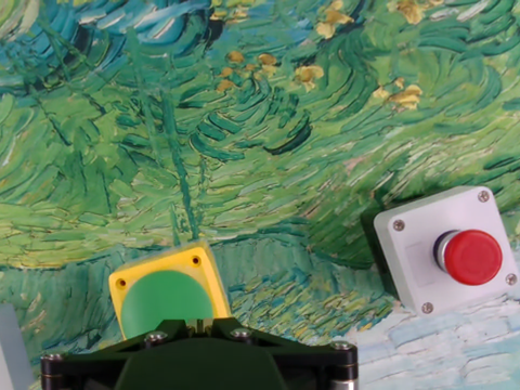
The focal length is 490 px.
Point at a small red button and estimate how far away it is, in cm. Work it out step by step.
Pixel: (473, 249)
Endpoints: (473, 230), (473, 285)
Size in the image = 285 - 230 = 55 px
Real size ≈ 3.4 cm
Distance from the camera = focal length × real size / size in the image = 490 × 3.4 / 55 = 30.3 cm
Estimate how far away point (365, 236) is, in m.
0.396
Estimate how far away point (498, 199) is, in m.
0.391
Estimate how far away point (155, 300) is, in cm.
31.9
